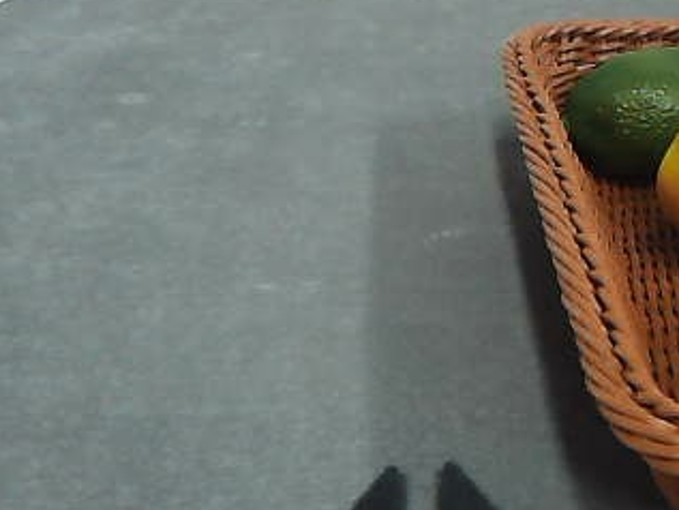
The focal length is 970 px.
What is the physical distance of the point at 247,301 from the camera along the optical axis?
1.224 feet

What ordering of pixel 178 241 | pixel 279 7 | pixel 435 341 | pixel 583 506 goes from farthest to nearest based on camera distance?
1. pixel 279 7
2. pixel 178 241
3. pixel 435 341
4. pixel 583 506

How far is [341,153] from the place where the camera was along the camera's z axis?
480 mm

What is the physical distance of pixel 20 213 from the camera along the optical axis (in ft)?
1.442

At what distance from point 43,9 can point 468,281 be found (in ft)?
1.453

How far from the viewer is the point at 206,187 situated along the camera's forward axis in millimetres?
453

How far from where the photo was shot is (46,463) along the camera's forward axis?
11.98 inches

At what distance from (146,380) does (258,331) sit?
1.71 inches

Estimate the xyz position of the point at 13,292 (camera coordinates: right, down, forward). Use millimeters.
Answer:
(-124, 14, 386)

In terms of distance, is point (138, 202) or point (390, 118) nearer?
point (138, 202)

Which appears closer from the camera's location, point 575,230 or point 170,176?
point 575,230

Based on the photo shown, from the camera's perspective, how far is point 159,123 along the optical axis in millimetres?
517

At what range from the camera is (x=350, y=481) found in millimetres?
290

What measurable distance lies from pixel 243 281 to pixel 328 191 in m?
0.079

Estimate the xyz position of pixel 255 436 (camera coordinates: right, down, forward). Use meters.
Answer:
(-0.026, 0.057, 0.309)

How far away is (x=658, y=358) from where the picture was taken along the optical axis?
314 millimetres

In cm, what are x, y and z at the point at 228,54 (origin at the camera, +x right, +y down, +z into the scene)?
(-6.7, -12.2, 60.3)

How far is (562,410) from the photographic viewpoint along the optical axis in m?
0.311

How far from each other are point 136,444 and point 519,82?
20.4cm

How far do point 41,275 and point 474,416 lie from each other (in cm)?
18.6

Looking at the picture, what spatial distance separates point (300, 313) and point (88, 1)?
426mm

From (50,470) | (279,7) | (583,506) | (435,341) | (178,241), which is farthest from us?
(279,7)

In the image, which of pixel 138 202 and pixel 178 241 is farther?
pixel 138 202
